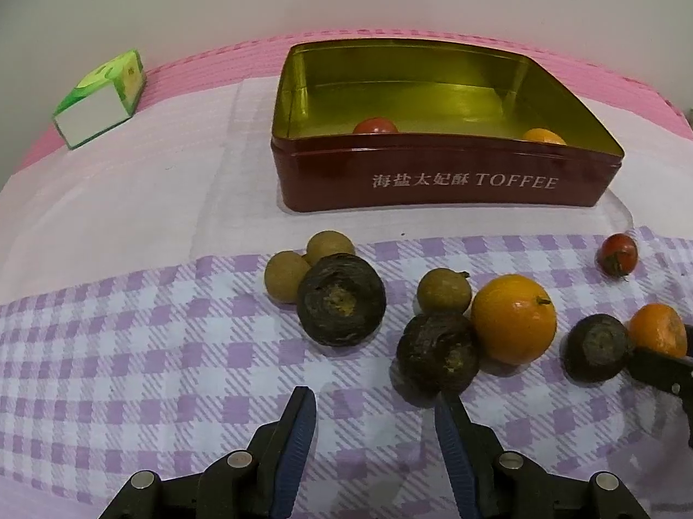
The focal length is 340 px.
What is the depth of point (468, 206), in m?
0.199
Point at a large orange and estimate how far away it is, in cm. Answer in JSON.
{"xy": [512, 311], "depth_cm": 13.0}
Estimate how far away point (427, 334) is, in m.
0.128
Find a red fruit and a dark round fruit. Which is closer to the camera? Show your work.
Red fruit: at (618, 252), depth ≈ 16.4 cm
Dark round fruit: at (342, 299), depth ≈ 13.9 cm
Compare the depths: 13.9 < 16.4
Answer: dark round fruit
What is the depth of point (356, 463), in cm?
13.1
